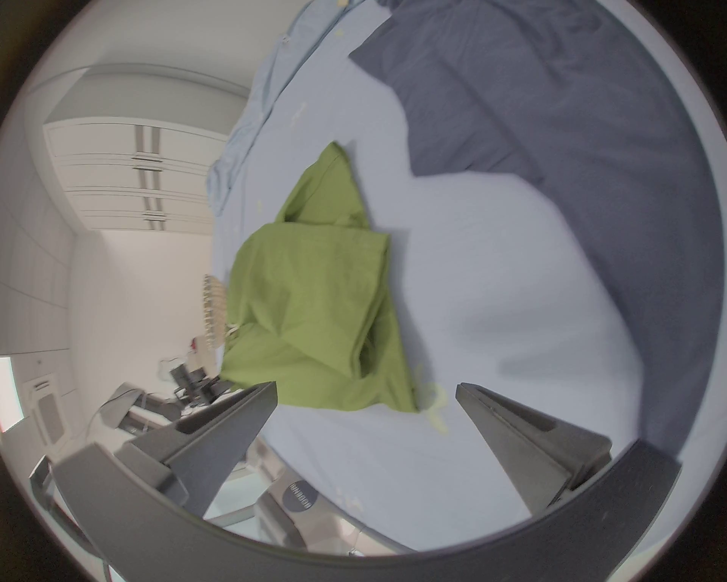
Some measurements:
The spot at pixel (438, 465) appears at a camera distance of 11 cm.
The spot at pixel (471, 144) appears at a camera distance of 9 cm.
The spot at pixel (281, 209) appears at a camera distance of 25 cm.
The spot at pixel (424, 350) appears at a camera distance of 13 cm.
The spot at pixel (328, 457) appears at a camera distance of 22 cm.
